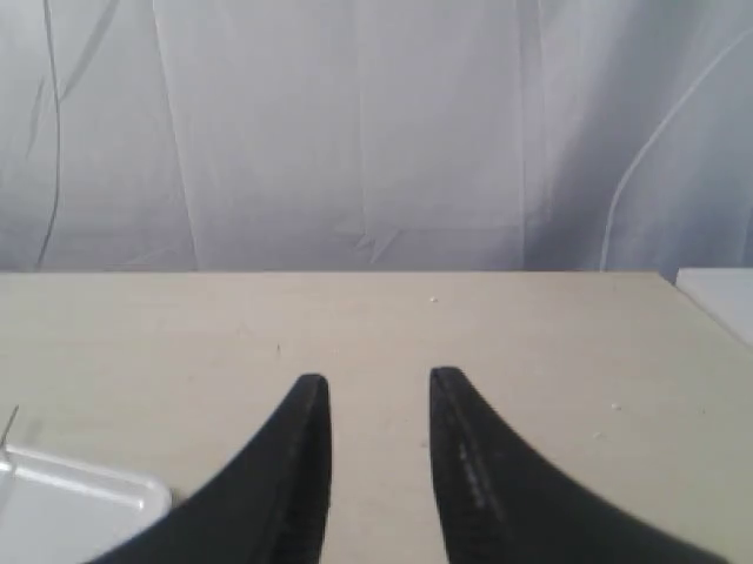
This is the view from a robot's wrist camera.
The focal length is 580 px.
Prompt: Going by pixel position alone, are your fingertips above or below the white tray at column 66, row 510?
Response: above

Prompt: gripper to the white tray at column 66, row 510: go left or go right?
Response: left

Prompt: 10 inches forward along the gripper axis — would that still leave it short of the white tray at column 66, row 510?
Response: no

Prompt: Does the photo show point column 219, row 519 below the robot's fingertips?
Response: yes

